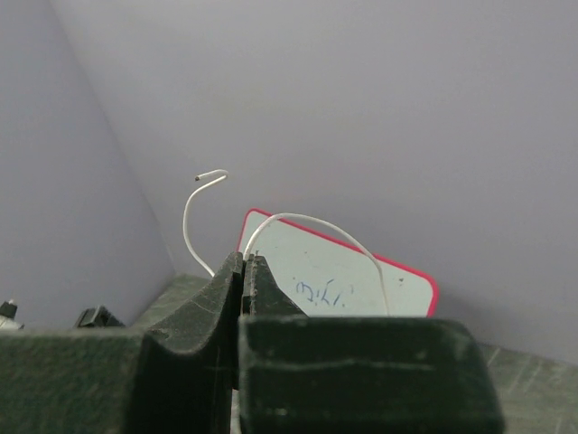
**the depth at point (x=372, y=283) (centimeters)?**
57.9 centimeters

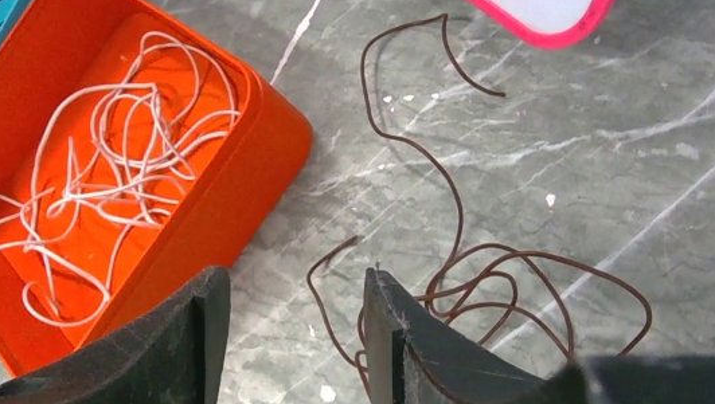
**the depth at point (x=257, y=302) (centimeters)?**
29.1 centimeters

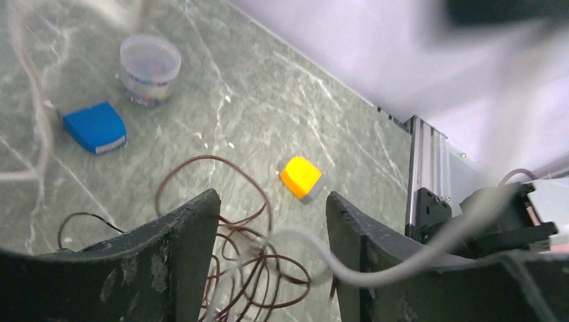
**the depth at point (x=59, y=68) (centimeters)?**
30.7 centimeters

